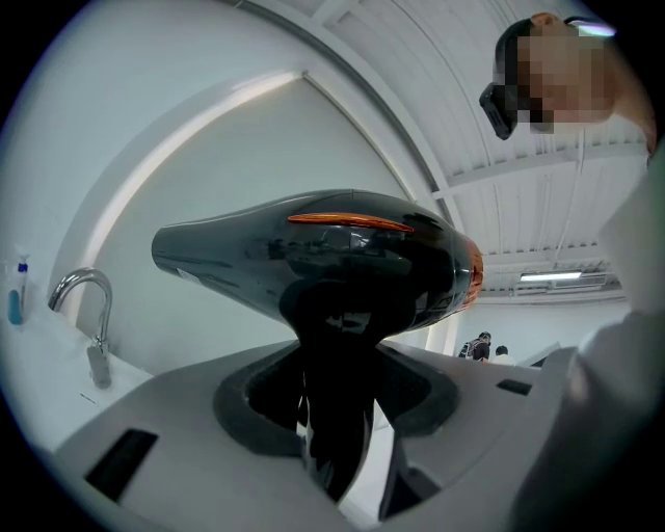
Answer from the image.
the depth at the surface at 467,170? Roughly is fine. around 118 centimetres
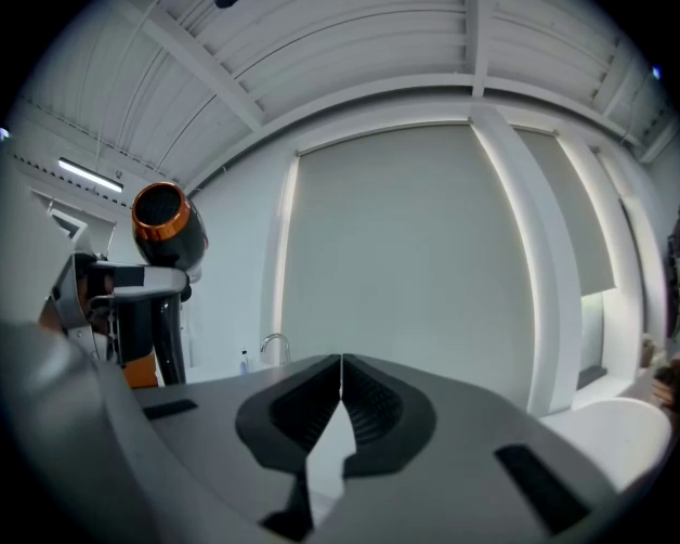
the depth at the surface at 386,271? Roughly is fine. around 83 centimetres
